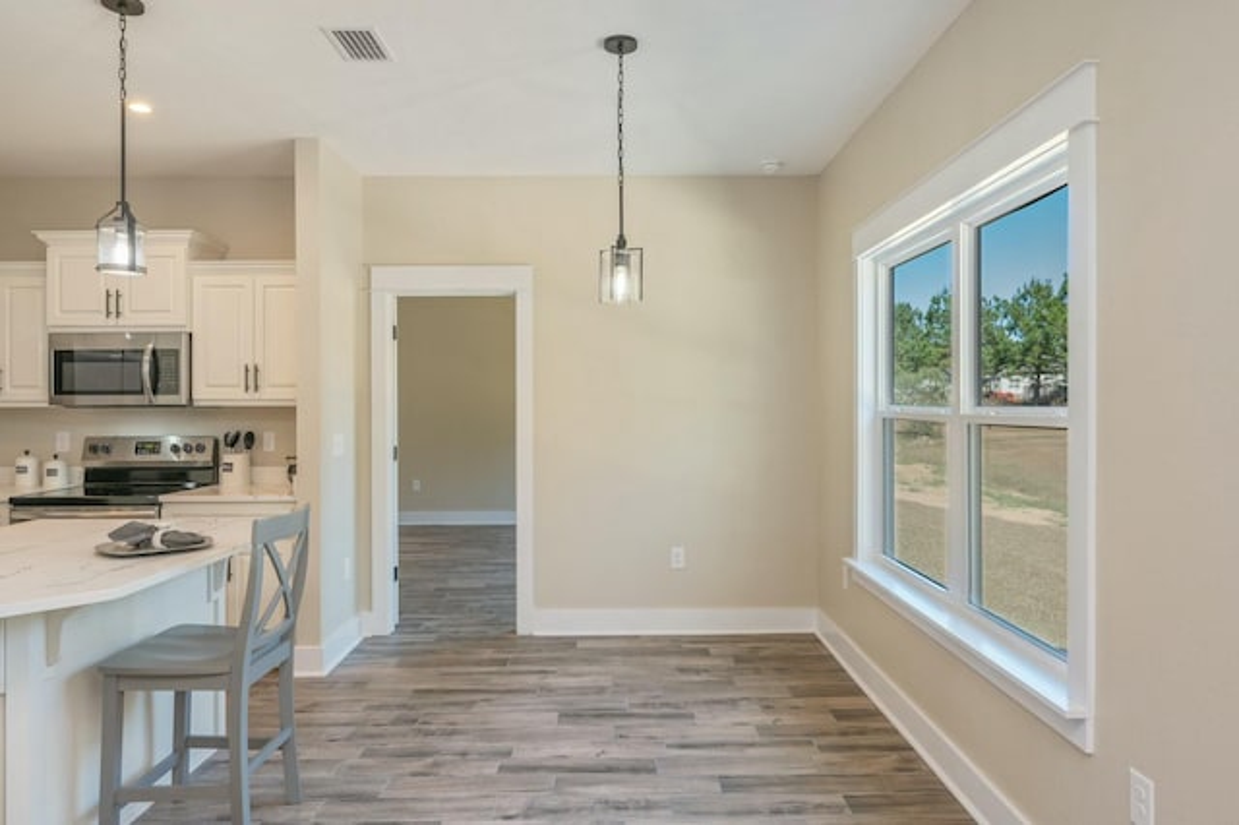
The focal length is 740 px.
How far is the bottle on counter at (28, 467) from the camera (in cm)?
435.5
